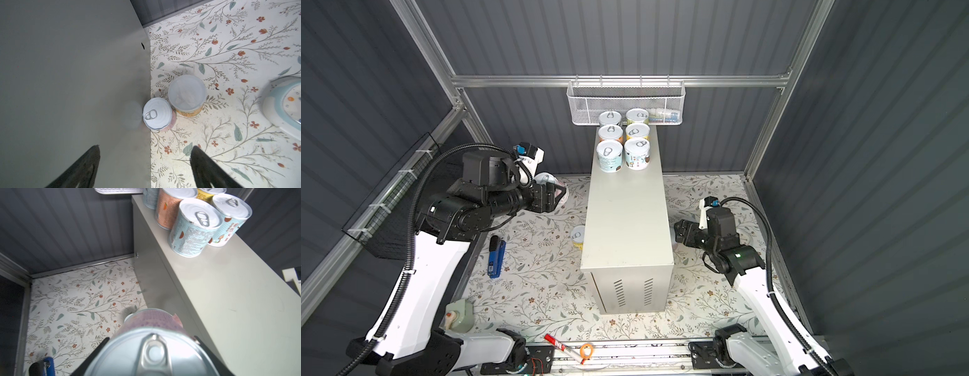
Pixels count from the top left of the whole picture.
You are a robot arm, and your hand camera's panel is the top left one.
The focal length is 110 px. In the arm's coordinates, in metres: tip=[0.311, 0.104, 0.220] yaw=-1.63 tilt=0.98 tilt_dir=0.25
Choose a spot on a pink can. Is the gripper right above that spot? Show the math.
Pink can: at (157, 114)
Spot straight below the gripper: (177, 147)
Error right in the image ≈ -0.030 m
Error up in the image ≈ 0.069 m
Image right, in the arm's axes = (cos(yaw), sin(yaw)) = (cos(-1.63), sin(-1.63)) = (-0.059, -0.998)
Image up, in the arm's axes = (-sin(yaw), cos(yaw)) = (0.998, -0.059)
Move = error right · image right + error up · image up = -0.030 · (-0.059, -0.998) + 0.069 · (0.998, -0.059) = (0.071, 0.026) m
Target = tip + move = (0.311, 0.104) + (0.071, 0.026) = (0.382, 0.130) m
Length of the move = √(0.071² + 0.026²) = 0.076 m
Lined up (within 0.02 m)? 0.076 ≥ 0.02, so no
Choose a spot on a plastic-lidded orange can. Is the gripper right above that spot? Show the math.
Plastic-lidded orange can: at (187, 96)
Spot straight below the gripper: (177, 147)
Error right in the image ≈ 0.045 m
Error up in the image ≈ 0.091 m
Image right, in the arm's axes = (cos(yaw), sin(yaw)) = (cos(-1.63), sin(-1.63)) = (-0.059, -0.998)
Image up, in the arm's axes = (-sin(yaw), cos(yaw)) = (0.998, -0.059)
Move = error right · image right + error up · image up = 0.045 · (-0.059, -0.998) + 0.091 · (0.998, -0.059) = (0.088, -0.050) m
Target = tip + move = (0.311, 0.104) + (0.088, -0.050) = (0.399, 0.054) m
Length of the move = √(0.088² + (-0.050)²) = 0.101 m
Lined up (within 0.02 m)? 0.101 ≥ 0.02, so no
